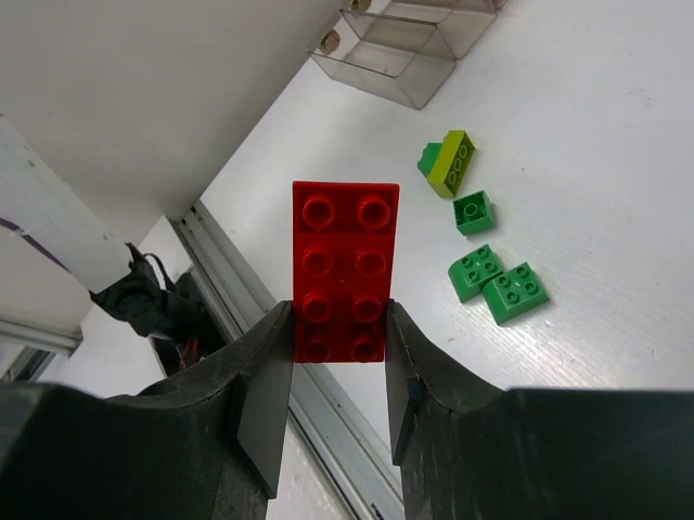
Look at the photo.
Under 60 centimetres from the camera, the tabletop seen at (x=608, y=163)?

Yes

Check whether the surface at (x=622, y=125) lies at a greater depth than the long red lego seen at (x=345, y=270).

Yes

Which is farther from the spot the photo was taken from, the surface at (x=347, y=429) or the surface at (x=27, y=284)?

The farther one is the surface at (x=27, y=284).

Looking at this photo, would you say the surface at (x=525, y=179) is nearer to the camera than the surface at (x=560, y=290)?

No

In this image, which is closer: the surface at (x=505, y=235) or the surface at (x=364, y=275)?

The surface at (x=364, y=275) is the nearer one.

